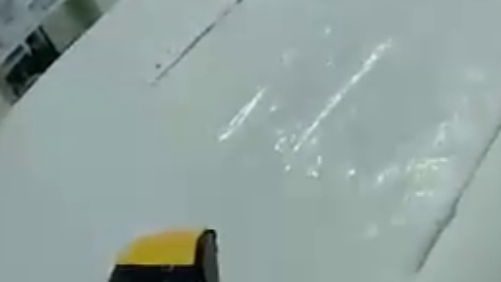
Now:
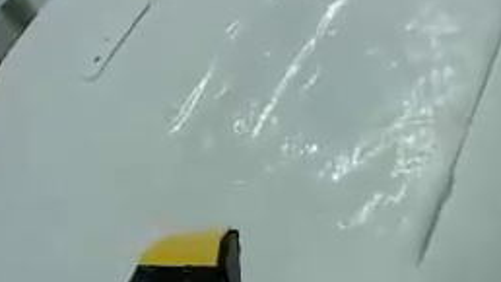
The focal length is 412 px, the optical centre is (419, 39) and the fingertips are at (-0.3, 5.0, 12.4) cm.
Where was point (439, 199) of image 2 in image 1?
[441, 223]
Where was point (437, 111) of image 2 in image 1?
[455, 148]
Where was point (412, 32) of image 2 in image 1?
[445, 75]
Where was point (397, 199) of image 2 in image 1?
[404, 220]
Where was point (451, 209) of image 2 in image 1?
[452, 232]
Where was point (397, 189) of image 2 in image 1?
[406, 212]
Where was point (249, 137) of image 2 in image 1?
[288, 154]
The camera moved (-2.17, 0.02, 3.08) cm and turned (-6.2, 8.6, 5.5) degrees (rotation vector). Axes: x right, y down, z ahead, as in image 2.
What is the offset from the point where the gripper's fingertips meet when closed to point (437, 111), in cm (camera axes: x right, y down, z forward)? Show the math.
Same point in image 1: (455, 148)
Lens distortion: small
With the camera's turn undone = (455, 148) rotated by (6.2, -8.6, -5.5) degrees = (401, 100)
Disparity in x = 401 − 437 = -36 px
Pixels from centre = 401 − 419 = -18 px
Depth = (focal length × move right − pixels from centre × move ahead) / disparity = (412 × (-2.17) − (-18) × 3.08) / (-36) = (-894.04 − (-55.44)) / (-36) = -838.6 / (-36) = 23.3 cm
Right of the camera = (x − centre x) × depth / focal length = (437 − 419) × 23.3 / 412 = 1.0 cm
Down from the camera = (y − centre y) × depth / focal length = (111 − 39) × 23.3 / 412 = 4.1 cm
From the fingertips = (right, down, depth) − fingertips = (1.0, 4.1, 23.3) − (-0.3, 5.0, 12.4) = (1.3, -0.9, 10.9) cm
Is that point where the fingertips would close? no
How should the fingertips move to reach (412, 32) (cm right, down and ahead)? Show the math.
Same point in image 1: (445, 75)
Lens distortion: small
With the camera's turn undone = (445, 75) rotated by (6.2, -8.6, -5.5) degrees = (384, 31)
Disparity in x = 384 − 412 = -28 px
Pixels from centre = 384 − 419 = -35 px
Depth = (focal length × move right − pixels from centre × move ahead) / disparity = (412 × (-2.17) − (-35) × 3.08) / (-28) = (-894.04 − (-107.8)) / (-28) = -786.24 / (-28) = 28.1 cm
Right of the camera = (x − centre x) × depth / focal length = (412 − 419) × 28.1 / 412 = -0.5 cm
Down from the camera = (y − centre y) × depth / focal length = (32 − 39) × 28.1 / 412 = -0.5 cm
From the fingertips = (right, down, depth) − fingertips = (-0.5, -0.5, 28.1) − (-0.3, 5.0, 12.4) = (-0.2, -5.5, 15.7) cm
Is that point where the fingertips would close? no
